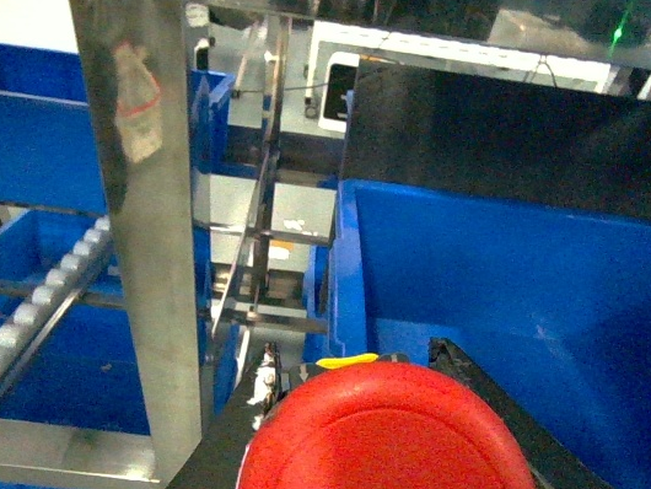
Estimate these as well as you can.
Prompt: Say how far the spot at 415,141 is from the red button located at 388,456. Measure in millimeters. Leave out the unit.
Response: 443

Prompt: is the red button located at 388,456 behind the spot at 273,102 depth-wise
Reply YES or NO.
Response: NO

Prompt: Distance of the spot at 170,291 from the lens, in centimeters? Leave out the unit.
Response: 23.8

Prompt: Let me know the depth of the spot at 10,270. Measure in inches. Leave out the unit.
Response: 40.6

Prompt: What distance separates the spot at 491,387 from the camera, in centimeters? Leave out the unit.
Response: 6.6

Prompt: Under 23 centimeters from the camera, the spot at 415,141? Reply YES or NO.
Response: NO

